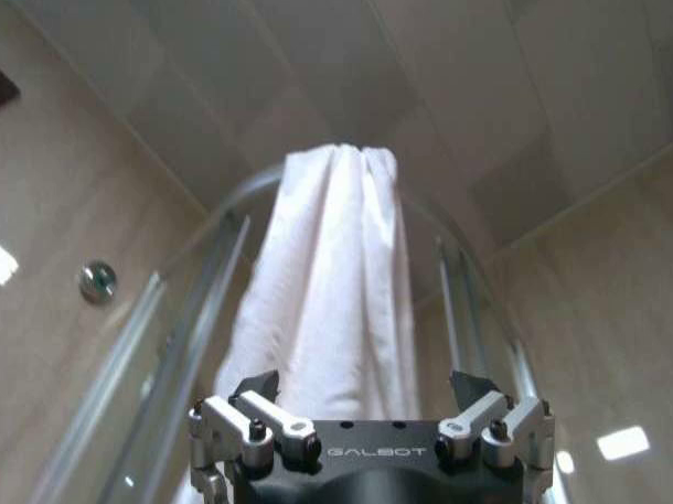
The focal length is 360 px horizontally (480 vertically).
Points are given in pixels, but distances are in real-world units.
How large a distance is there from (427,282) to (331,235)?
36.94 inches

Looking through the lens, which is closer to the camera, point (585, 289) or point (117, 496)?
point (117, 496)

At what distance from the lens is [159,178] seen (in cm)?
136.0

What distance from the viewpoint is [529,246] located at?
1.338 m

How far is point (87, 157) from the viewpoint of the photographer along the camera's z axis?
116.4cm

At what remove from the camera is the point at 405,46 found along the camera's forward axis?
110.1cm

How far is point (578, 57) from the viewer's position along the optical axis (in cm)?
105.4

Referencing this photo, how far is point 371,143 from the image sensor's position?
4.156 feet

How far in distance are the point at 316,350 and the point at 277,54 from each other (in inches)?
34.96

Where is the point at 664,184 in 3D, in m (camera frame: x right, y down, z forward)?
(1.024, -0.157, 1.084)

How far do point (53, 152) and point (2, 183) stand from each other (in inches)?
6.43

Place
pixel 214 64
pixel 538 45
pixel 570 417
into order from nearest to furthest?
pixel 570 417
pixel 538 45
pixel 214 64

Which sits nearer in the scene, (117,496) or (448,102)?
(117,496)

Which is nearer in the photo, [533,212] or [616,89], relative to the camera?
[616,89]

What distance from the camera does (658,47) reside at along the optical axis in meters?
1.011

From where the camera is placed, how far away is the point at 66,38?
3.926ft

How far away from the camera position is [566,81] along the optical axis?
1.088 metres

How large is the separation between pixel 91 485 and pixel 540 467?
94.9cm

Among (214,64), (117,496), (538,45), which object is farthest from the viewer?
(214,64)

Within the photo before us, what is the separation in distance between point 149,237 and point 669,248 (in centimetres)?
160.4

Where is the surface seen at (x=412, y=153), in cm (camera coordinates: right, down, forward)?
(26.7, -25.9, 126.2)

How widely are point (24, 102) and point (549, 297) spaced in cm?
168.0

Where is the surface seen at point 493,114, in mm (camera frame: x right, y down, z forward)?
(517, -339, 1167)
